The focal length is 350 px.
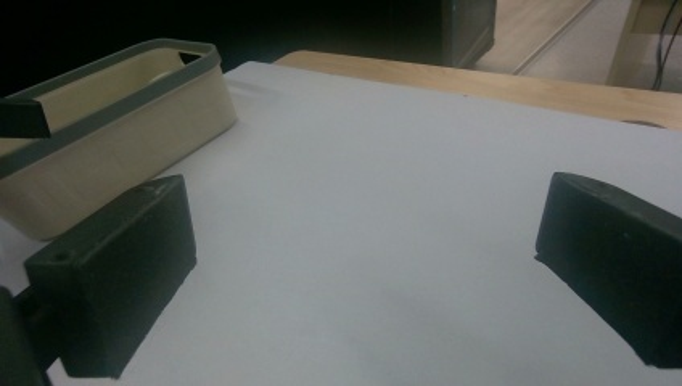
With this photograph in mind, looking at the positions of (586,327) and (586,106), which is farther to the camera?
(586,106)

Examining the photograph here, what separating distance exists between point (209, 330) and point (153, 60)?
1.418ft

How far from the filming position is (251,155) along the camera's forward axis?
373mm

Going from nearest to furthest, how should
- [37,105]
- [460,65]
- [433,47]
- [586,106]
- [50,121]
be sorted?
[37,105]
[586,106]
[50,121]
[433,47]
[460,65]

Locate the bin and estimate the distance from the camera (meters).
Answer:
(103, 145), 0.325 meters

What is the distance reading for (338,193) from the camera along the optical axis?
29.6 centimetres

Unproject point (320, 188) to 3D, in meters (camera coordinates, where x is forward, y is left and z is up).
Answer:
(0.307, 0.017, 0.003)

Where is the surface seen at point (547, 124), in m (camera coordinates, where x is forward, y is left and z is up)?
(0.312, -0.186, 0.061)

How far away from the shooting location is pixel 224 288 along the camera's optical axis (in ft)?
0.794

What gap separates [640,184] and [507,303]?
0.142 m

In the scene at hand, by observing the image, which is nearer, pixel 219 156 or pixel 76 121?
pixel 76 121

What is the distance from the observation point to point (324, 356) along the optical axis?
19.3 centimetres

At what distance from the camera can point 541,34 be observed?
2103 millimetres

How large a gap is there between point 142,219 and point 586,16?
2.830m

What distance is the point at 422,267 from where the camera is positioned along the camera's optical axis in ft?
0.721

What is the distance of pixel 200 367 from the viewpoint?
0.201 m

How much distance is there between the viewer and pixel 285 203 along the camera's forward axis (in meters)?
0.301

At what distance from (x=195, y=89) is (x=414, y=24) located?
4.052 feet
